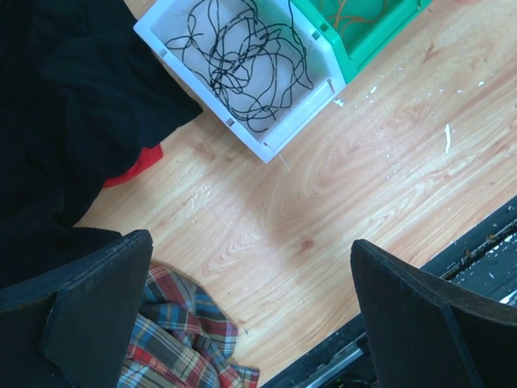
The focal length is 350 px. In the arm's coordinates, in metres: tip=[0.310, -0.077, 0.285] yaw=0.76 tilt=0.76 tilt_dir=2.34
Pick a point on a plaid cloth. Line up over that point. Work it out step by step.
Plaid cloth: at (176, 339)
Where the gripper would land: (255, 187)
Offset right in the picture ≈ -0.082 m
Offset up in the picture ≈ -0.163 m
Picture right, in the arm's axes = (cos(yaw), sin(yaw)) = (cos(0.76), sin(0.76)) = (0.725, 0.689)
Picture up, in the arm's axes = (-sin(yaw), cos(yaw)) = (-0.689, 0.725)
Move = offset right · picture right + offset up · picture up = -0.082 · (0.725, 0.689) + (-0.163) · (-0.689, 0.725) = (0.053, -0.175) m
Goal = tip + move = (0.310, -0.077) + (0.053, -0.175) = (0.363, -0.252) m
Distance to move = √(0.053² + (-0.175)²) = 0.183 m
Already lined up (within 0.02 m)? 0.183 ≥ 0.02, so no
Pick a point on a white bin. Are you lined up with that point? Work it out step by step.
White bin: at (250, 48)
Where the gripper would land: (255, 187)
Offset right in the picture ≈ -0.008 m
Offset up in the picture ≈ 0.157 m
Picture right, in the arm's axes = (cos(yaw), sin(yaw)) = (cos(0.76), sin(0.76)) = (0.725, 0.689)
Picture up, in the arm's axes = (-sin(yaw), cos(yaw)) = (-0.689, 0.725)
Move = offset right · picture right + offset up · picture up = -0.008 · (0.725, 0.689) + 0.157 · (-0.689, 0.725) = (-0.114, 0.108) m
Goal = tip + move = (0.310, -0.077) + (-0.114, 0.108) = (0.196, 0.031) m
Distance to move = √((-0.114)² + 0.108²) = 0.157 m
Lined up (within 0.02 m)? 0.157 ≥ 0.02, so no
